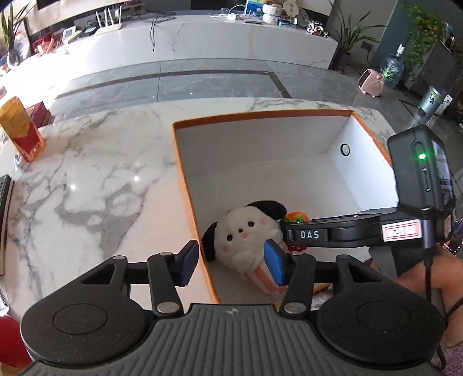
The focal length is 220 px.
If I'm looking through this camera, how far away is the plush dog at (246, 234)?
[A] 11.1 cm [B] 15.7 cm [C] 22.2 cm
[C] 22.2 cm
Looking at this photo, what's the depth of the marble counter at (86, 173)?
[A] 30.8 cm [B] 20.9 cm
[A] 30.8 cm
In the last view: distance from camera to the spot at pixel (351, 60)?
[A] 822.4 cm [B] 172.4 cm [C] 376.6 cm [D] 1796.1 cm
[B] 172.4 cm
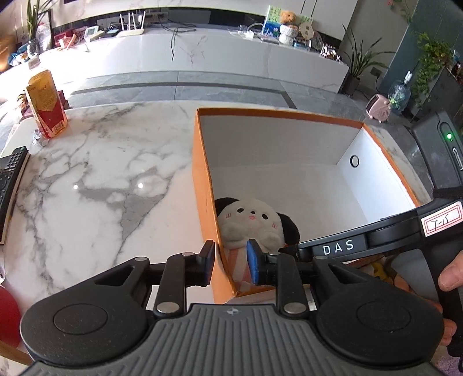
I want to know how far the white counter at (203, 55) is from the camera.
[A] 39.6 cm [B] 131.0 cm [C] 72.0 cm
[B] 131.0 cm
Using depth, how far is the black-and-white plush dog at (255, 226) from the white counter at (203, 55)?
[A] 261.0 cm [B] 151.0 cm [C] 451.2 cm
[B] 151.0 cm
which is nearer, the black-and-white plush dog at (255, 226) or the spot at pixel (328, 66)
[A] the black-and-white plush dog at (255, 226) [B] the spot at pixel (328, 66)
[A] the black-and-white plush dog at (255, 226)
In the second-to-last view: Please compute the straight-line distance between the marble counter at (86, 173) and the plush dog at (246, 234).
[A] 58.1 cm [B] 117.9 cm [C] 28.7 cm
[C] 28.7 cm
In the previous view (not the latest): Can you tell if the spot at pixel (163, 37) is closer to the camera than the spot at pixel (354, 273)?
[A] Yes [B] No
[B] No
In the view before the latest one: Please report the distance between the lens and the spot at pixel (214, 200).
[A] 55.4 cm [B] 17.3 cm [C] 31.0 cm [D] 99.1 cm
[C] 31.0 cm
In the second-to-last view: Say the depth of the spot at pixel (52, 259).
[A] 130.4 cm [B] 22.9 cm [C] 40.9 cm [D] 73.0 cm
[B] 22.9 cm
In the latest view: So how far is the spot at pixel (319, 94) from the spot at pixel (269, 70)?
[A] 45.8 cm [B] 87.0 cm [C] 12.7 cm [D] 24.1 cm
[A] 45.8 cm
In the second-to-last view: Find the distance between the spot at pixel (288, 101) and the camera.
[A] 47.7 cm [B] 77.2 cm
[A] 47.7 cm
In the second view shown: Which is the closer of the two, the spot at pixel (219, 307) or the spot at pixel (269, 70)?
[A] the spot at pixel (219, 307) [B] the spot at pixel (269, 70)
[A] the spot at pixel (219, 307)
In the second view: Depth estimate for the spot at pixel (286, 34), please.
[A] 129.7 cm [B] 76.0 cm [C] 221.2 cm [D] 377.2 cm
[A] 129.7 cm
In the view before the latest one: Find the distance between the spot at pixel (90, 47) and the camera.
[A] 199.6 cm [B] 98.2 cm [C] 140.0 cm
[B] 98.2 cm
